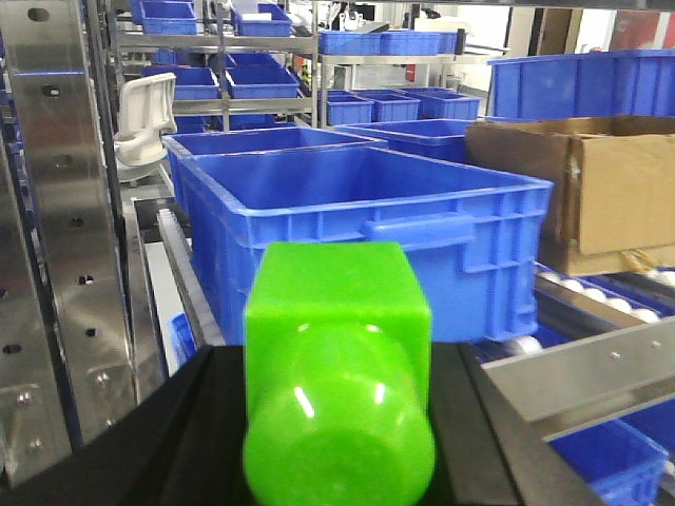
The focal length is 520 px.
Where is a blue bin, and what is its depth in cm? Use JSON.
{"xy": [464, 265], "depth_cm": 54.1}
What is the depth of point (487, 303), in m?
0.577
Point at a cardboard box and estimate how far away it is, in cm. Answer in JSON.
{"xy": [622, 179], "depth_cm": 63.2}
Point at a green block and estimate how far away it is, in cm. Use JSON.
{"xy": [338, 317], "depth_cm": 9.0}
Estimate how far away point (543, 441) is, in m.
0.085
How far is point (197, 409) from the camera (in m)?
0.095
